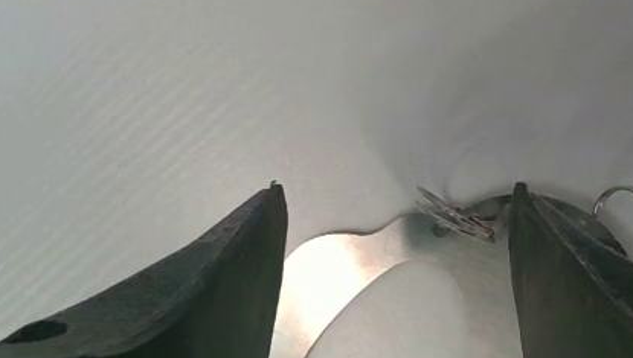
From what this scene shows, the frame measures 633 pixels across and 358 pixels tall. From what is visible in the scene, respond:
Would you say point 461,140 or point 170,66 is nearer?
point 461,140

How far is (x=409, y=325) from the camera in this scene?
7.29 inches

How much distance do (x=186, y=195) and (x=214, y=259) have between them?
4.19 inches

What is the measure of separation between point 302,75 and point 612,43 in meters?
0.084

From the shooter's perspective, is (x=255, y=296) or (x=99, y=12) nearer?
(x=255, y=296)

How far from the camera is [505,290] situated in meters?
0.174

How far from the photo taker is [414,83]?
174mm

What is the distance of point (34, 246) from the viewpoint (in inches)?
9.04

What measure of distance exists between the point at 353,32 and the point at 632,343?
127 mm

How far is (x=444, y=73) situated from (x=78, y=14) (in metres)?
0.116

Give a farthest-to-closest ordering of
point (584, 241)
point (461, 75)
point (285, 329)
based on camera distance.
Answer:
point (285, 329), point (461, 75), point (584, 241)

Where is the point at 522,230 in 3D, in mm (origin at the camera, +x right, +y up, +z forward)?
(41, -10, 128)

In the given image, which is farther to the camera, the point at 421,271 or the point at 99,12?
the point at 99,12

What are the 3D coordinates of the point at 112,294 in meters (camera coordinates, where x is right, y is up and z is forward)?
(-0.027, -0.015, 0.093)

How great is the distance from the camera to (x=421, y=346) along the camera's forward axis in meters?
0.185

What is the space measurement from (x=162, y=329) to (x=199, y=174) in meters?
0.128

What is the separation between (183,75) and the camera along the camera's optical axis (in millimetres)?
200

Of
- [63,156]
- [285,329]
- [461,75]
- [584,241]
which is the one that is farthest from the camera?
[63,156]

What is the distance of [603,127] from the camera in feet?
0.519

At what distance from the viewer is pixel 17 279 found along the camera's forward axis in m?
0.234

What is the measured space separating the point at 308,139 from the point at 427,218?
4.0 centimetres

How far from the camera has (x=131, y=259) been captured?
21.6cm

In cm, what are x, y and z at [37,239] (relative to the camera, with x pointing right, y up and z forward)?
(-9.0, -1.9, 22.9)
